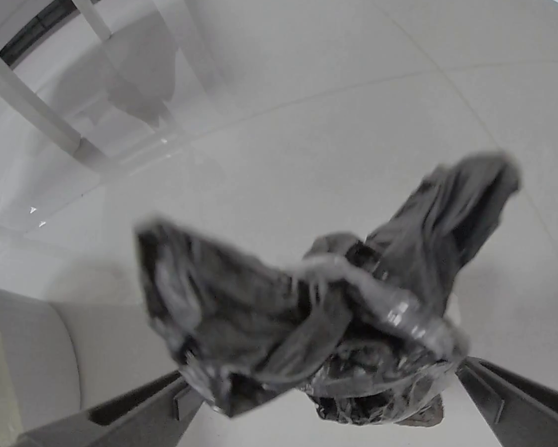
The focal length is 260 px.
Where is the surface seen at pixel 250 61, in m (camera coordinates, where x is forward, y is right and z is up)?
(0.326, -0.047, 0.219)

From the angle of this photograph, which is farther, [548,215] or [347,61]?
[347,61]

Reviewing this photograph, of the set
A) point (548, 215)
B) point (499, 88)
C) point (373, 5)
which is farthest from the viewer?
point (373, 5)

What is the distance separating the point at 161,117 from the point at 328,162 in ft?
0.762

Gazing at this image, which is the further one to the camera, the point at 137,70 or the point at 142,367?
the point at 137,70

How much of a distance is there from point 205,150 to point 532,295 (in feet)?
1.167

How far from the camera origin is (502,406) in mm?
46

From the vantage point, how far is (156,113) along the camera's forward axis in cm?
32.8

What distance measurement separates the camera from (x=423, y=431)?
0.467 ft

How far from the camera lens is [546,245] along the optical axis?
0.527 feet

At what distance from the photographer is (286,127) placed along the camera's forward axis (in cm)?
26.7

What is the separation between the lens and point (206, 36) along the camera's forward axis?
1.254 ft

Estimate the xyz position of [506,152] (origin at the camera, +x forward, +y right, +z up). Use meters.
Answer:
(0.202, 0.236, 0.080)

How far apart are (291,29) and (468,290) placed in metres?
0.412

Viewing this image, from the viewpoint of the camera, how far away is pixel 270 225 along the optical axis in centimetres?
23.1

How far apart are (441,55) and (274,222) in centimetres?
31.6

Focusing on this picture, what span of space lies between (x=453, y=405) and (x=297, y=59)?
40.9cm

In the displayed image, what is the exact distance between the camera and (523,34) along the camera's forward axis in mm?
263

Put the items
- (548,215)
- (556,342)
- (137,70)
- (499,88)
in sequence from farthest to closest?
1. (137,70)
2. (499,88)
3. (548,215)
4. (556,342)

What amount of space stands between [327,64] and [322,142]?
0.127 metres

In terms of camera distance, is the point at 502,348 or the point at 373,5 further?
the point at 373,5

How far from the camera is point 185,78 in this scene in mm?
343

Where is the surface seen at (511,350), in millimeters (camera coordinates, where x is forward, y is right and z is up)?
(143, 187, -106)
